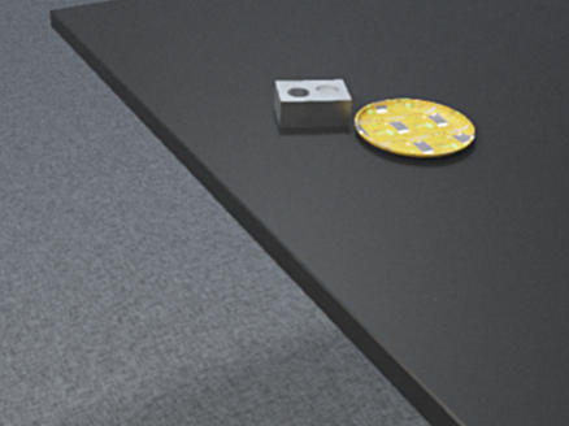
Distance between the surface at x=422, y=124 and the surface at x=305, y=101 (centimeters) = 14.1
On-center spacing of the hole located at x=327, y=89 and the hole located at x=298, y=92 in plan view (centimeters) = 3.6
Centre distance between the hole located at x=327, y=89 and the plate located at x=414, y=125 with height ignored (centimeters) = 10.5
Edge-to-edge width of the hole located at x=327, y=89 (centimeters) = 2.7
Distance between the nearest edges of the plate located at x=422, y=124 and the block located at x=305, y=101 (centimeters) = 0.7
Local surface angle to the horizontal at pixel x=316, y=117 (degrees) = 90
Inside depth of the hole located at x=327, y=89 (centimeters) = 0.3
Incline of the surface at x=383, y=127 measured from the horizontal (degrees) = 0
